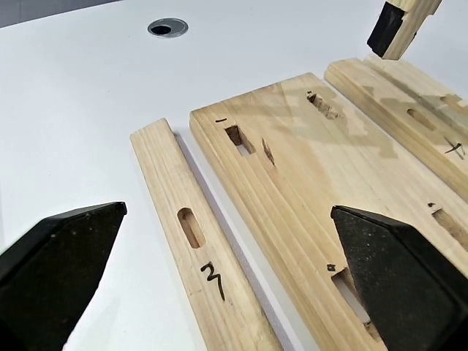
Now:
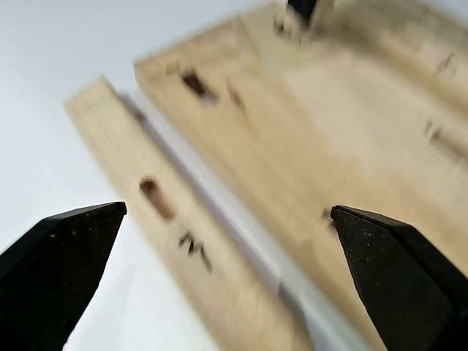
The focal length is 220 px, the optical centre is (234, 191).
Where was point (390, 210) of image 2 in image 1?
hidden
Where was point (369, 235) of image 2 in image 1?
on the gripper
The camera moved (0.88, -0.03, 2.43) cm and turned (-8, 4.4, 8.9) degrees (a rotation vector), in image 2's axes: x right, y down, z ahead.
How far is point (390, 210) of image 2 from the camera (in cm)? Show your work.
In image 1: hidden, so can't triangulate
Estimated depth ~ 13.0 cm
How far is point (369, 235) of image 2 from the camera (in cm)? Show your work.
In image 1: it moves with the camera, so can't triangulate
Estimated depth ~ 7.2 cm
